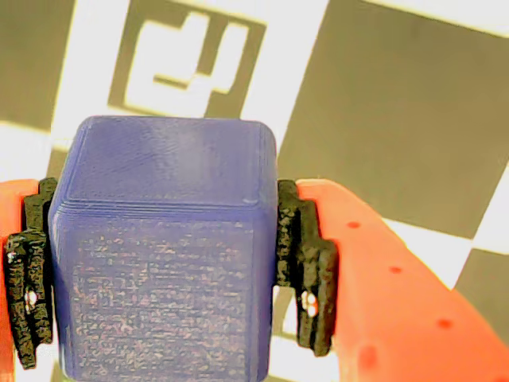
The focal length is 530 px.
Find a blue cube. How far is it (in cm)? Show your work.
Pixel: (163, 212)
Opposite edges: (52, 249), (274, 249)
Size in the image = 274 - 52 = 222 px
Real size ≈ 4.6 cm
Depth = focal length * real size / size in the image = 530 * 4.6 / 222 = 11.0 cm
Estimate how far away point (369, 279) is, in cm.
9.5
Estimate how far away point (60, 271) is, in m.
0.11
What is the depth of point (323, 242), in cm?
10.7
